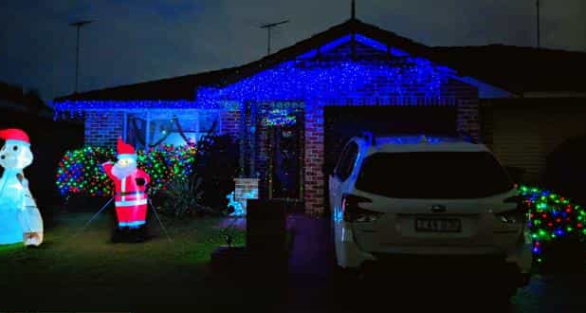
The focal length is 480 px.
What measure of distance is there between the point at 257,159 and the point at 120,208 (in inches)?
175

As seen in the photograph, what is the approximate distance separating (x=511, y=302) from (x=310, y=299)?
2100 mm

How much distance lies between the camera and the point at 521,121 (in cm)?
1134

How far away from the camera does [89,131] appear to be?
12839 mm

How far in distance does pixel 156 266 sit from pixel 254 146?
553cm

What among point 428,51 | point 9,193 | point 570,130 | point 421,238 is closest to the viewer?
point 421,238

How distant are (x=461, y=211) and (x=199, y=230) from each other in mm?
5618

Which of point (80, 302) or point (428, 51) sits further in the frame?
point (428, 51)

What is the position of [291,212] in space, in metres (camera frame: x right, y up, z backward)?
(-0.04, -1.31, -11.15)

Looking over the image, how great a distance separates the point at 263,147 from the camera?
11649mm

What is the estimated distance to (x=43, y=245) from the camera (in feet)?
24.8

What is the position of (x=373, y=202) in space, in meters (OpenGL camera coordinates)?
(0.76, -0.44, -4.61)

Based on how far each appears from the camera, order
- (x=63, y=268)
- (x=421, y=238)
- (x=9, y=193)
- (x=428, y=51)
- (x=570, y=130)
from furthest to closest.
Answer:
(x=570, y=130) > (x=428, y=51) > (x=9, y=193) > (x=63, y=268) > (x=421, y=238)

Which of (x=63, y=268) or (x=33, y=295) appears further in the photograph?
(x=63, y=268)

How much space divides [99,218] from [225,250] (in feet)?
17.6

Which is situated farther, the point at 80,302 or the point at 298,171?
the point at 298,171

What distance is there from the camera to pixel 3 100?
2036 cm

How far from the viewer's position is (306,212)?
34.6 feet

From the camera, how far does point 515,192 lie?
467 centimetres

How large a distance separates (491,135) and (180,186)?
7.26 metres

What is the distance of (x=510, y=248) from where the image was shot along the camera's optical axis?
4.58 metres

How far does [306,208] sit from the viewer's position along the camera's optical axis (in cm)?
1051

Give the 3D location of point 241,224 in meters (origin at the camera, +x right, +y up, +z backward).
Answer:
(-1.07, -1.40, -9.86)
